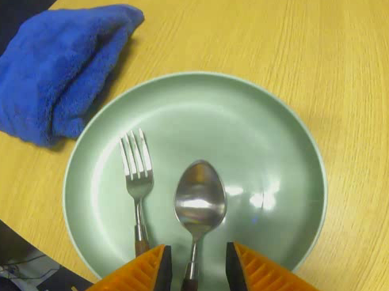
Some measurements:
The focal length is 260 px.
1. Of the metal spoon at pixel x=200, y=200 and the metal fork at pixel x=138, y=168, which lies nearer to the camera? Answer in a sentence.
It looks like the metal spoon is nearer.
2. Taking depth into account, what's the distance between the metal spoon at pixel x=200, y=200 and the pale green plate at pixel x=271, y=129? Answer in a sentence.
It's about 82 mm.
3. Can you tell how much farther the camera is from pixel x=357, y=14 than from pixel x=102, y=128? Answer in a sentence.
It's 32 mm farther away.
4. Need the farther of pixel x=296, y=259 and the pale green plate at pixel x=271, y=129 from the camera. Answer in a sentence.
The pale green plate at pixel x=271, y=129, it's more distant.
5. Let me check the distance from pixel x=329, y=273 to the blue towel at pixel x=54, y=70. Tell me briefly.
Around 301 mm.
